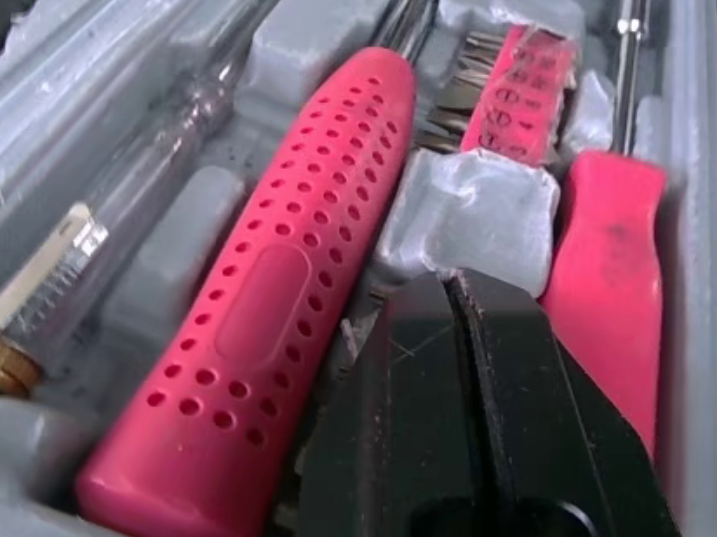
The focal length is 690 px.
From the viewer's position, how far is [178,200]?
4.51 inches

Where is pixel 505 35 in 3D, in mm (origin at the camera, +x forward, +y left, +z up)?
(155, -35, 55)

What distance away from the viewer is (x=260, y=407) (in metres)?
0.091

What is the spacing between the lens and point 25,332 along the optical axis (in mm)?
93

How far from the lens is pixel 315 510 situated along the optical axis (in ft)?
0.201

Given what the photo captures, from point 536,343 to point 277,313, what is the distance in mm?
41

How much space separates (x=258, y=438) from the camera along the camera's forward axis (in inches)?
3.53

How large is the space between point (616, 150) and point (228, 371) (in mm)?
97

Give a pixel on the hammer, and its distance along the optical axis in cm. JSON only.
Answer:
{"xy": [298, 294], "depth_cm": 10.2}

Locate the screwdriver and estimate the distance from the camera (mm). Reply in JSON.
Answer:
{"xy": [601, 251], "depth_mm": 117}

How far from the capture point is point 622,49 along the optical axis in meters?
0.165

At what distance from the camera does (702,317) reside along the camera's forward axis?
11.4cm

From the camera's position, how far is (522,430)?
0.061 m

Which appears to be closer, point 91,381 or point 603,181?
point 91,381

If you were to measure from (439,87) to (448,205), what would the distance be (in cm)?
3.8

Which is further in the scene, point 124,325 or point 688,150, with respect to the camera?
point 688,150

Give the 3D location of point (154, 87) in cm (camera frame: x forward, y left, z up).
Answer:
(13.0, 3.9, 3.5)

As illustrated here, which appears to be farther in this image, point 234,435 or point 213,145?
point 213,145

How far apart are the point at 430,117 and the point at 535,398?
8.8cm
